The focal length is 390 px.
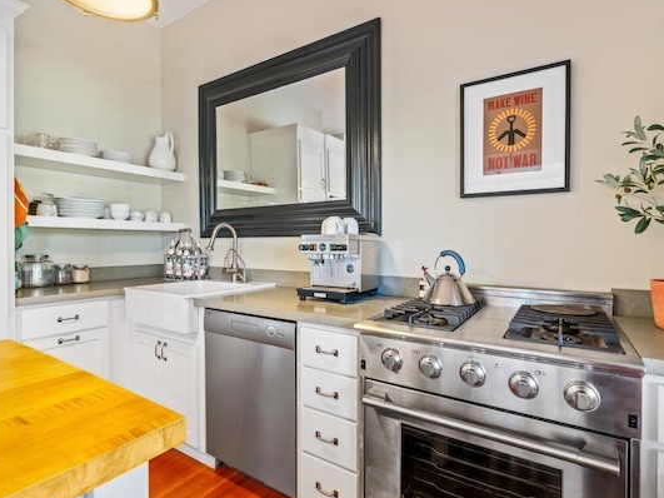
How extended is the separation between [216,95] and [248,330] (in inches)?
71.2

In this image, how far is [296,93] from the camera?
7.68ft

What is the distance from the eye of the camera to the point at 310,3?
2287 millimetres

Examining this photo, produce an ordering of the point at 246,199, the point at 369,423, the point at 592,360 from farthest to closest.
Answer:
1. the point at 246,199
2. the point at 369,423
3. the point at 592,360

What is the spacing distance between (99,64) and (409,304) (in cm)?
277

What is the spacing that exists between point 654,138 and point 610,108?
192 mm

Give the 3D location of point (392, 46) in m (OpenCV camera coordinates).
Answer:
(0.30, -1.02, 1.99)

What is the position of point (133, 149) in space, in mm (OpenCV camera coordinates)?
(-1528, -762, 2974)

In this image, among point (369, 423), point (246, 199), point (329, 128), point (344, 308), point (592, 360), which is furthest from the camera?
point (246, 199)

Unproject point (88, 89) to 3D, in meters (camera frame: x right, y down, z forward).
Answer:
(-1.71, -1.12, 2.71)

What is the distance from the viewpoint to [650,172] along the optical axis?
1.34 m

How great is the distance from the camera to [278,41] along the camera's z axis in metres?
2.45

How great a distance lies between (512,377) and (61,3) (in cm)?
338

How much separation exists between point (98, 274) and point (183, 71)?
5.40 feet

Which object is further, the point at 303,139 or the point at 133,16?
the point at 303,139

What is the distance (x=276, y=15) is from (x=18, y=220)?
1908 millimetres

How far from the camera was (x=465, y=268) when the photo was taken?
1.78m

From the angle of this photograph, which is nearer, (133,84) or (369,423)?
(369,423)

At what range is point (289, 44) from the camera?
240cm

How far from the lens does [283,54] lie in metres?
2.40

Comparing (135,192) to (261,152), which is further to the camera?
(135,192)

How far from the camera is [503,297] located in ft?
5.42

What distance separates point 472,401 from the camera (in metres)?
1.14
